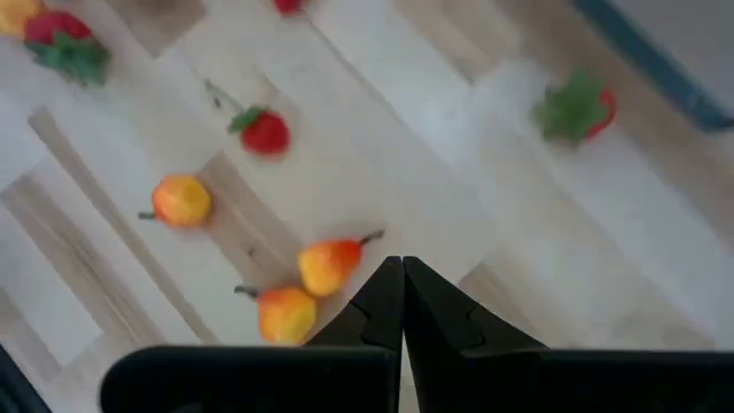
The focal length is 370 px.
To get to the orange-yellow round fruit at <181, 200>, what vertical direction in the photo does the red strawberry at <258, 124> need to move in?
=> down
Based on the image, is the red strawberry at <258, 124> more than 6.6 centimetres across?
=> no
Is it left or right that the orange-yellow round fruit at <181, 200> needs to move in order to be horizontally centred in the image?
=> right
